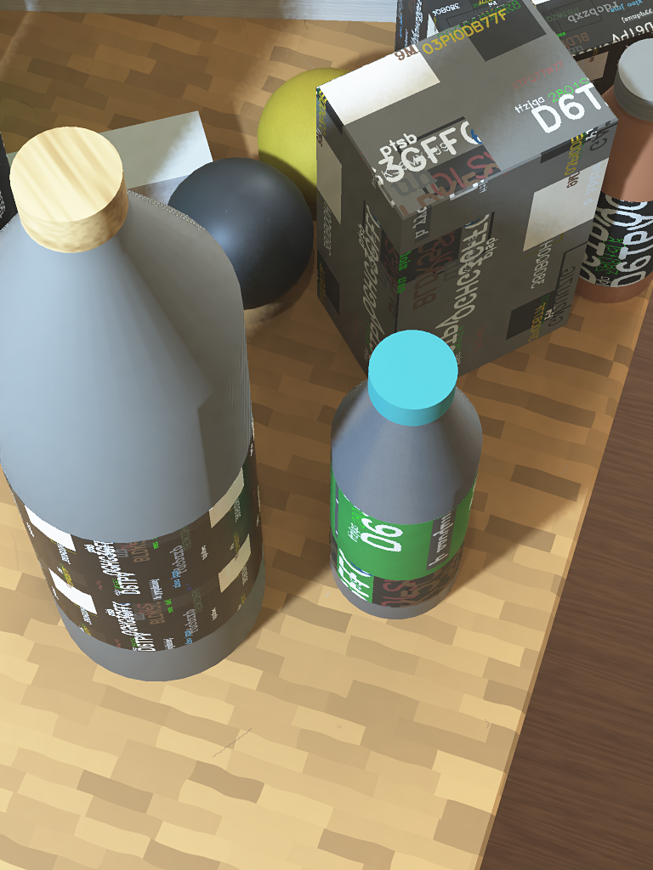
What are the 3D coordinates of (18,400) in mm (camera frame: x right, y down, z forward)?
(-90, -10, 535)

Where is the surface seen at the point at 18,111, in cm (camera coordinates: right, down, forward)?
(-14.6, -15.4, 86.7)

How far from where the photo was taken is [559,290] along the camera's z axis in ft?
2.566

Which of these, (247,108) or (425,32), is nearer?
(425,32)

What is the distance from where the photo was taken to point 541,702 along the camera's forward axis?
63.84 inches

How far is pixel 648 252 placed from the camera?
0.790 metres

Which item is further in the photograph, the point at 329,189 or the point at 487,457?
the point at 487,457

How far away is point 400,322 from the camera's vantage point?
72.8cm

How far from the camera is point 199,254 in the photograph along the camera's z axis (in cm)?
54.2

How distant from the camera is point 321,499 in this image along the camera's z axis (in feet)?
2.570

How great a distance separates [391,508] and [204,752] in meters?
0.150

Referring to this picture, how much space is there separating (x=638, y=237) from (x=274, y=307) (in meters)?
0.166

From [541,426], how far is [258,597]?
0.150 m

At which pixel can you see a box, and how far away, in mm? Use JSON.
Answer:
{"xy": [459, 187], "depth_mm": 661}

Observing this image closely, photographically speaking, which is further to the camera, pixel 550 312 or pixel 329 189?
pixel 550 312

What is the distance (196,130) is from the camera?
0.829 meters

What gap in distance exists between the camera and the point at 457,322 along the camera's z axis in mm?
757

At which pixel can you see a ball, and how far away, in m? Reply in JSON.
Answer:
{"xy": [252, 223], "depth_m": 0.768}

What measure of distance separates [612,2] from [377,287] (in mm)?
176
